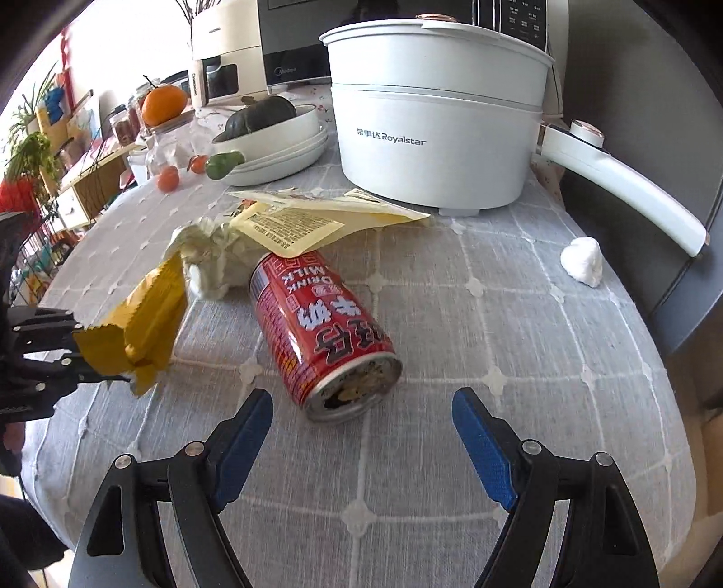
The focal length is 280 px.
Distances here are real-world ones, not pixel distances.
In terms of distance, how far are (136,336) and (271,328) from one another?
2.77 inches

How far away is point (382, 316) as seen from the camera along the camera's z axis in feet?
0.567

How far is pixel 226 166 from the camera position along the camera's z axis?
0.794 ft

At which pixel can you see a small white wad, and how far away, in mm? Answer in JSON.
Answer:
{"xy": [583, 259], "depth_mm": 171}

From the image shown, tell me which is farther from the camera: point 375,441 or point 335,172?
point 335,172

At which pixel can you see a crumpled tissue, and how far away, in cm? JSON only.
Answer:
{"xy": [213, 258], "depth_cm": 15.7}

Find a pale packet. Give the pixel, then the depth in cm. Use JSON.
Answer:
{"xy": [307, 216], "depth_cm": 16.4}

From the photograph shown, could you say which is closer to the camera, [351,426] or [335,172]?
[351,426]

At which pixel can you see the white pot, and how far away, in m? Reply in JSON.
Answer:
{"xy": [433, 118], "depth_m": 0.165}

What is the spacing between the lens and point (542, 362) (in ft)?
0.473

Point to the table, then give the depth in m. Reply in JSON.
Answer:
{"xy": [497, 316], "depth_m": 0.168}

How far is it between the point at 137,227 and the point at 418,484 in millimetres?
441

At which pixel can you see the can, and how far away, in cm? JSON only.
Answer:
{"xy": [322, 327], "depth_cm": 11.1}

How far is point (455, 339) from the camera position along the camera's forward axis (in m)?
0.159

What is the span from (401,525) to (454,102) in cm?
25.9

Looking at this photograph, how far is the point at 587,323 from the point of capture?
15.8cm

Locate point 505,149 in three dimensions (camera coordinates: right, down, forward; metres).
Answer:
(0.120, -0.142, 0.182)

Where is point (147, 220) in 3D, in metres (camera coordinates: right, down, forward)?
(-0.311, -0.141, 0.295)

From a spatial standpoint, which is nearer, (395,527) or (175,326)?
(395,527)

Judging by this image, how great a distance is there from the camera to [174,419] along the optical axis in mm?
131

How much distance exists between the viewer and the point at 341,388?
0.108 metres

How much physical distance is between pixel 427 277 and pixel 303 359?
0.390 feet

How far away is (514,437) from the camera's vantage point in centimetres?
7.4
